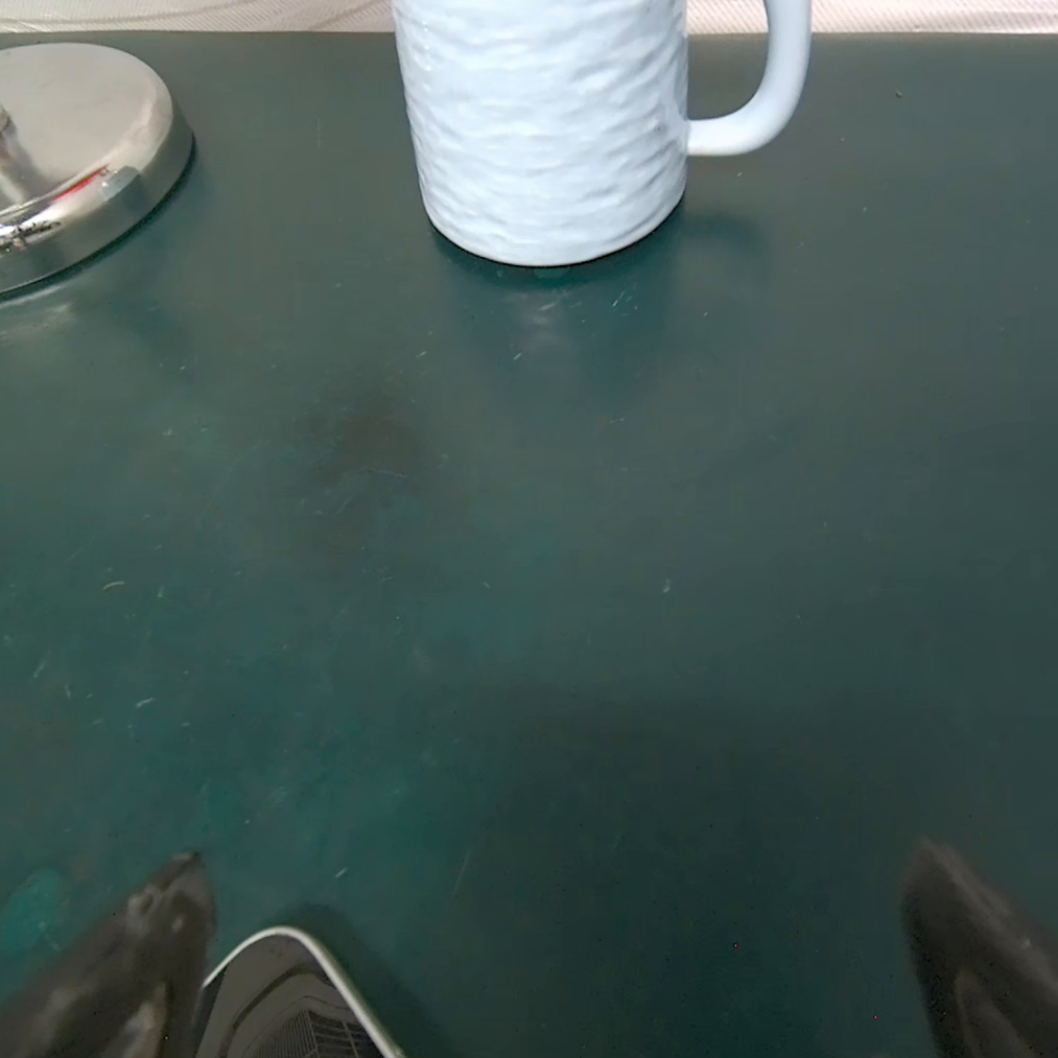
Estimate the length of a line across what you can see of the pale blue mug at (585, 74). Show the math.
Physical span ≈ 14.0 cm
Endpoints: (401, 74), (806, 74)
Span in pixels = 806 - 401 = 405 px
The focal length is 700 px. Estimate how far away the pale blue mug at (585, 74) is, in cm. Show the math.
Depth = focal length × physical span / span in pixels = 700 × 14.0 / 405 = 24.2 cm
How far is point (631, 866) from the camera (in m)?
0.150
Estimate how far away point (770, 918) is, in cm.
14.3
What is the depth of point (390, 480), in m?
0.211
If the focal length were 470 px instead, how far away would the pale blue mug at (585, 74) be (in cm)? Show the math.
Depth = focal length × physical span / span in pixels = 470 × 14.0 / 405 = 16.2 cm
